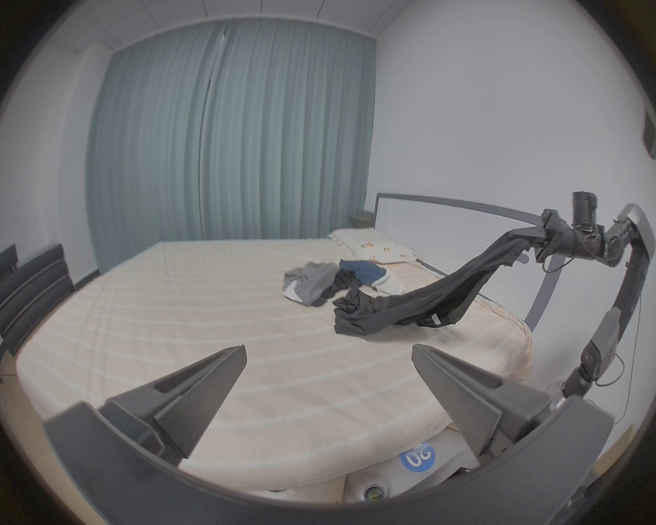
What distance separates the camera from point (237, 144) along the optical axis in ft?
4.402

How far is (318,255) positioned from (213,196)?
1.209 m

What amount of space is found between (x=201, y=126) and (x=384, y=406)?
7.214 ft

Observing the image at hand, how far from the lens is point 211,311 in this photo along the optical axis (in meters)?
0.518

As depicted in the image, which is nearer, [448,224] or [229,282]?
[229,282]

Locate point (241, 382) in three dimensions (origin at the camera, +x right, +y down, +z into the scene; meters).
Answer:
(-0.186, 0.261, 0.315)

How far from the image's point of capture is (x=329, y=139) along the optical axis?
156.8 cm

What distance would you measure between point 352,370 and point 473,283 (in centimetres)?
34.4

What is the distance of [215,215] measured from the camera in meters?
1.505

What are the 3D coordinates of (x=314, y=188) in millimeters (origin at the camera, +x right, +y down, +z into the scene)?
(-127, -743, 1702)

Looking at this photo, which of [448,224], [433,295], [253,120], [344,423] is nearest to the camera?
[344,423]

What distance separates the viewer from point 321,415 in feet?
0.891

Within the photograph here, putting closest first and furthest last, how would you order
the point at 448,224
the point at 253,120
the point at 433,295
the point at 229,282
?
the point at 433,295
the point at 229,282
the point at 448,224
the point at 253,120

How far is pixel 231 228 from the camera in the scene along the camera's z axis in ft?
5.246

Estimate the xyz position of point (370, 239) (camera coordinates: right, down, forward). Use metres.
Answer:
(0.315, -0.161, 1.254)

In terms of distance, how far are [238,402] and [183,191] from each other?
1.851m

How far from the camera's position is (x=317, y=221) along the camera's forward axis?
1.838 metres

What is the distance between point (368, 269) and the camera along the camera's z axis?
2.494ft

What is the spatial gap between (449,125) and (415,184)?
46.3 cm

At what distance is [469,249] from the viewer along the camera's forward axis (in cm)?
76.3

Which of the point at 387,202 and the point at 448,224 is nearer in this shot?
the point at 448,224

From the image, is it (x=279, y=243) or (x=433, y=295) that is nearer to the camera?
(x=433, y=295)

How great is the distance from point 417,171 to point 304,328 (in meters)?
1.268
